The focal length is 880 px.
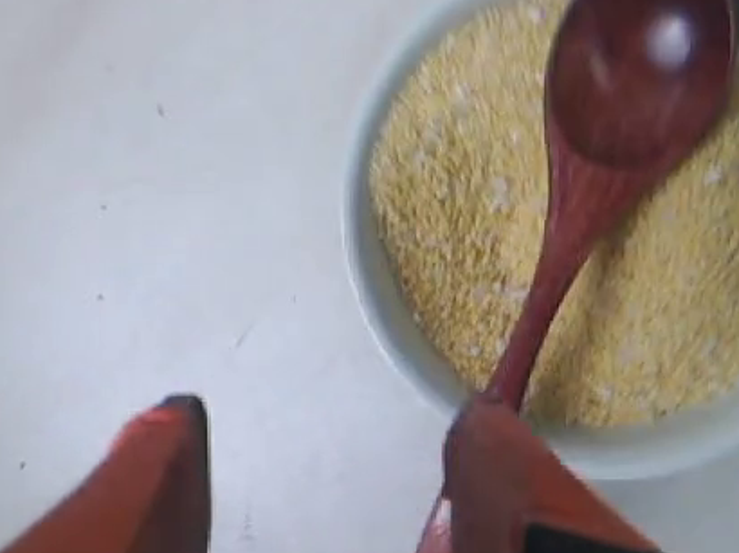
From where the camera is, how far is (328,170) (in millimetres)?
294

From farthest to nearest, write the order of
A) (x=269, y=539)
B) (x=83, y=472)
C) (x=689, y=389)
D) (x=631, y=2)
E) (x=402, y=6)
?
(x=83, y=472)
(x=269, y=539)
(x=402, y=6)
(x=689, y=389)
(x=631, y=2)

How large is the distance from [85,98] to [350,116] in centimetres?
10.6

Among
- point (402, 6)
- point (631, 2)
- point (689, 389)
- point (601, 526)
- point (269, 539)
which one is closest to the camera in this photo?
point (601, 526)

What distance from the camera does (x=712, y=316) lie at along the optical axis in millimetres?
214

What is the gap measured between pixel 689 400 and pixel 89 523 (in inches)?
6.88

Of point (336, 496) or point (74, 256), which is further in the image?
point (74, 256)

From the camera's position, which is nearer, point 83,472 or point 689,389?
point 689,389

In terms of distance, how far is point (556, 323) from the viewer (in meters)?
0.236

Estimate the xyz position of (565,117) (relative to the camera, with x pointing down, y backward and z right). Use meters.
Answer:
(-0.038, -0.212, 0.046)

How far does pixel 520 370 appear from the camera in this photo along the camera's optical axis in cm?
21.7

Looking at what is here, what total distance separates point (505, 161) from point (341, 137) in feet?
0.243

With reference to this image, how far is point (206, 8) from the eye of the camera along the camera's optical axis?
12.01 inches

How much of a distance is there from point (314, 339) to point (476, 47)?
0.117 m

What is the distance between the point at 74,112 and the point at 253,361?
4.58 inches

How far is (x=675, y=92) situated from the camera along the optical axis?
202 millimetres

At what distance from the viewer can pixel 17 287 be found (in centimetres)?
33.7

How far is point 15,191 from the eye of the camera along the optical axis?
1.103 feet

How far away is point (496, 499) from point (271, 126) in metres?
0.221

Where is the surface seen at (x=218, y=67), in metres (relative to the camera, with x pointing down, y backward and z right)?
(-0.073, -0.305, -0.053)

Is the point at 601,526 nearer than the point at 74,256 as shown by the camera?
Yes

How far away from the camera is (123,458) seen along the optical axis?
97 mm

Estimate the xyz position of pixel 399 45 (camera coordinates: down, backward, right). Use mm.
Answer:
(-60, -228, 8)
